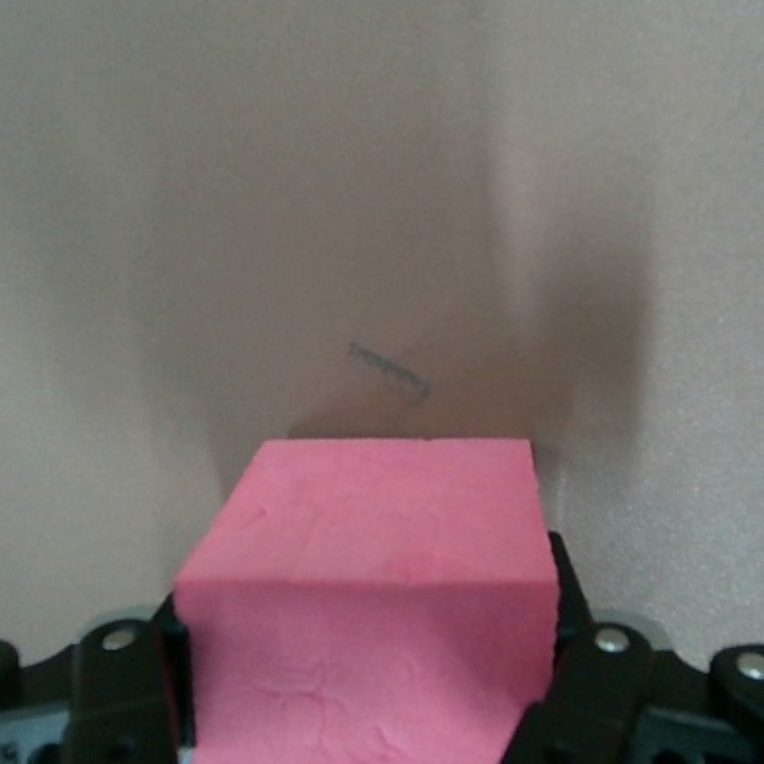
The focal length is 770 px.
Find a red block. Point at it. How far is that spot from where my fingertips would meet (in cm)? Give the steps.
Where the fingertips would meet: at (387, 596), depth ≈ 16.4 cm
Red block: at (371, 607), depth ≈ 11.3 cm
Ahead = object depth − fingertip depth = 11.3 − 16.4 = -5.1 cm
Right of the fingertips ≈ 0.1 cm
Down from the fingertips ≈ -1.8 cm
Distance = √(ahead² + right² + down²) = √((-5.1)² + 0.1² + (-1.8)²) = 5.4 cm
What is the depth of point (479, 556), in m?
0.120
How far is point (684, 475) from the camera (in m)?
0.164
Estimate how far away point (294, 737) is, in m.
0.118
